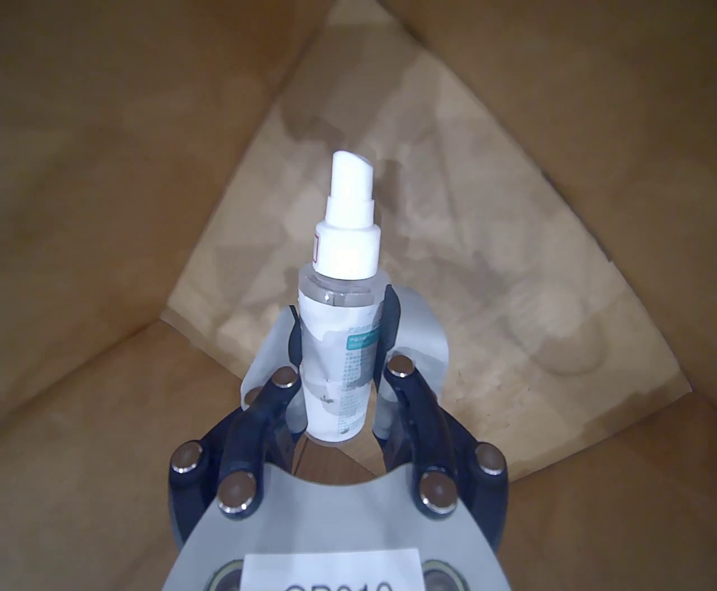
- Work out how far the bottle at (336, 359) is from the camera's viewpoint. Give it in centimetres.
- 10.7 cm
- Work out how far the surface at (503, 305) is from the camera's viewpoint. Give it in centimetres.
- 15.1 cm
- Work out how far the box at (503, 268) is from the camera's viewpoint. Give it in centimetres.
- 14.3 cm
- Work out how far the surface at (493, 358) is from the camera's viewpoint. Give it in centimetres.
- 16.7 cm
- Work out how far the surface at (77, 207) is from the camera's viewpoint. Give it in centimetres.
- 7.9 cm
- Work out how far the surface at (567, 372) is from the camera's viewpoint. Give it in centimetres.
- 16.2 cm
